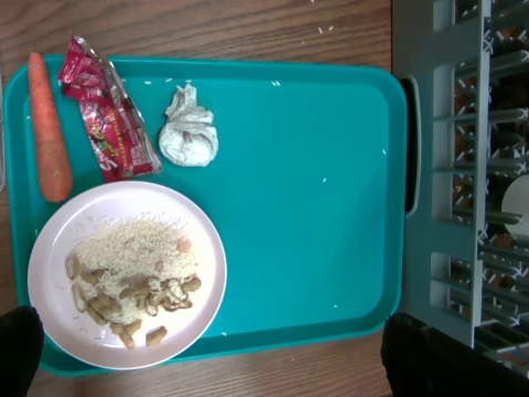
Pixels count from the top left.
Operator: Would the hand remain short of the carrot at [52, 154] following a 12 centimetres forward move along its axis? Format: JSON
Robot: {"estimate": true}
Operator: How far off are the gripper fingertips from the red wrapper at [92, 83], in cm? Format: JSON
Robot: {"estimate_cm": 26.1}
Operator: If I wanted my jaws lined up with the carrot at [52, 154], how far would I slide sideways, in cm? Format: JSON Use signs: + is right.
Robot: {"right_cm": -13.9}
